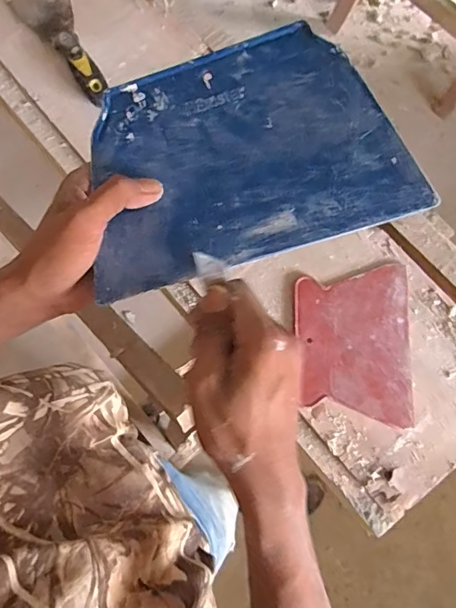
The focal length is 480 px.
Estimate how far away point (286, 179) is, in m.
0.32
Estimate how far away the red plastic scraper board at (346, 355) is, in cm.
50.8
